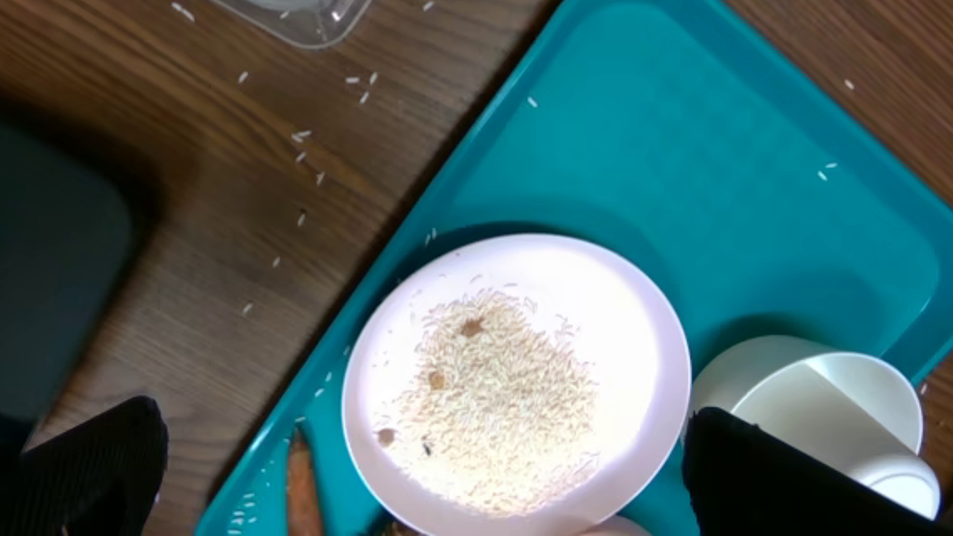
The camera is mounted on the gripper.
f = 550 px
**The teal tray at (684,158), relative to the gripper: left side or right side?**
right

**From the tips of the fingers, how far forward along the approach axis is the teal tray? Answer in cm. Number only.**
20.0

